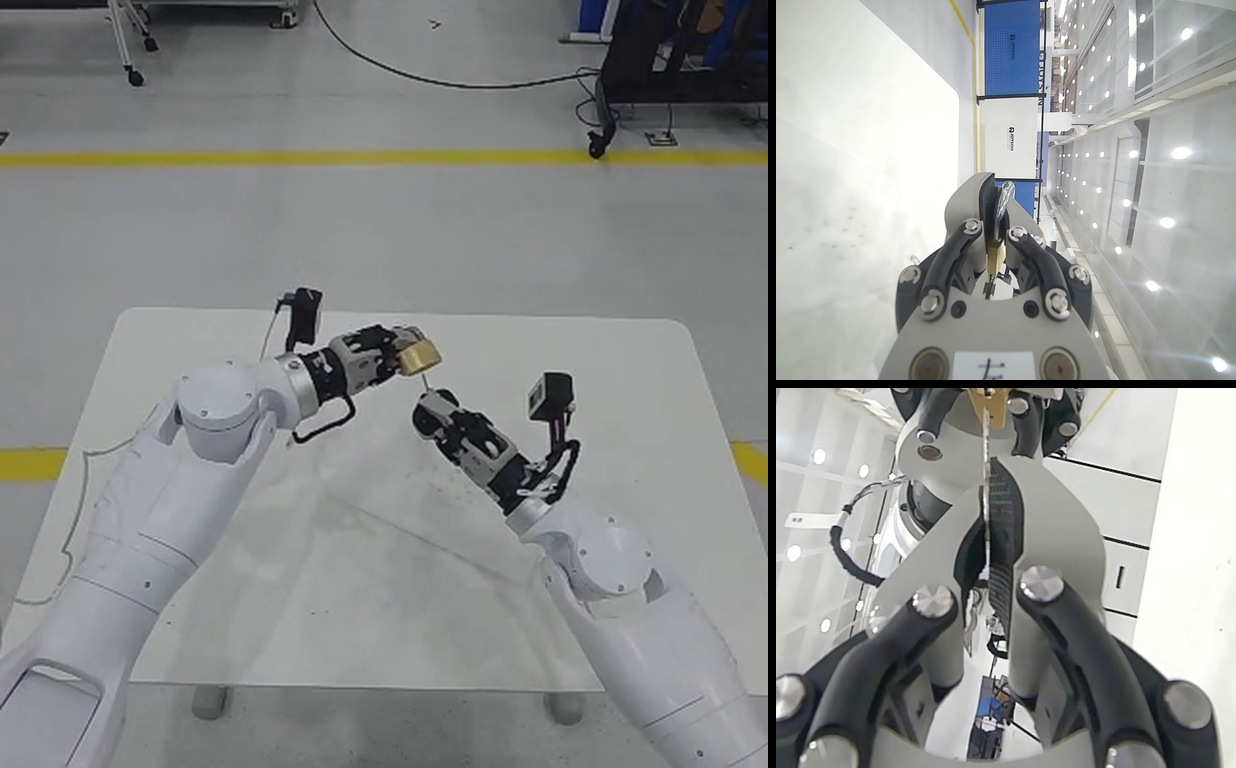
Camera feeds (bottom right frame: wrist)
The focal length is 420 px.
Query: Tell me if the surface at <1216, 474> is beyond 76cm from the camera. Return a boolean.
Result: false
Query: how far away is the surface at <1195, 637> from the camera in this shot
Result: 47.4cm
Query: Are the camera and the surface at <1224, 663> separated by more than 20cm? Return a boolean.
Result: true
Query: Check if the surface at <1169, 542> is closer to camera than the surface at <1221, 445>. Return a boolean.
Result: false
Query: Checking: how far is the surface at <1228, 424> from my camera right now?
Result: 44.0cm
